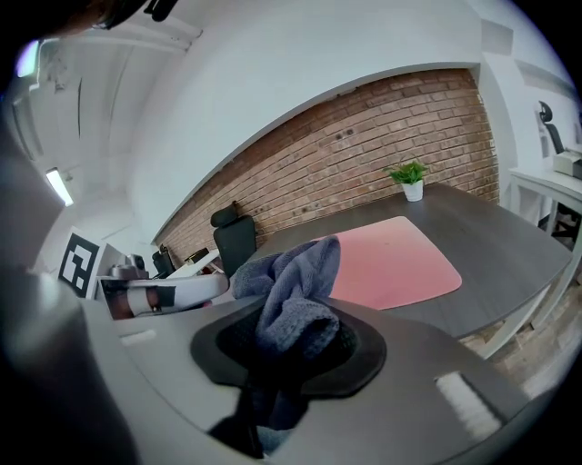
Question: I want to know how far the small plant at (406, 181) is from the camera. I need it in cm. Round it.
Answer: 53 cm

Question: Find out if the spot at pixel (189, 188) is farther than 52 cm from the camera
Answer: yep

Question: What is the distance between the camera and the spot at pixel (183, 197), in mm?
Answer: 1212 mm

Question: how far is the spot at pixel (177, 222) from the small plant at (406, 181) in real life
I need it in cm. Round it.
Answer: 255 cm

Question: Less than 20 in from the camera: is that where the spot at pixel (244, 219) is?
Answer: nope

